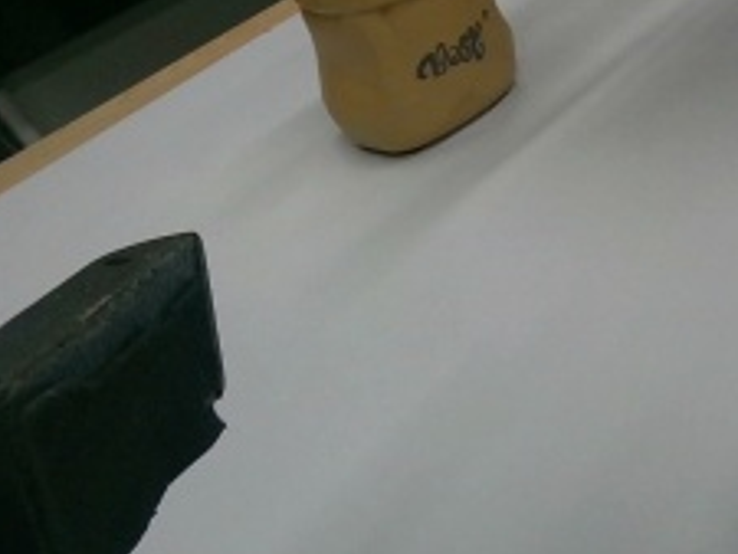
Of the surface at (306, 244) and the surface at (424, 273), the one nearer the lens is the surface at (424, 273).
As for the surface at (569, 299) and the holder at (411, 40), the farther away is the holder at (411, 40).
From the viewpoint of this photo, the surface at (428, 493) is 17.4 cm away.
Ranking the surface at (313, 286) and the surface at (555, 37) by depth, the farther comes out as the surface at (555, 37).
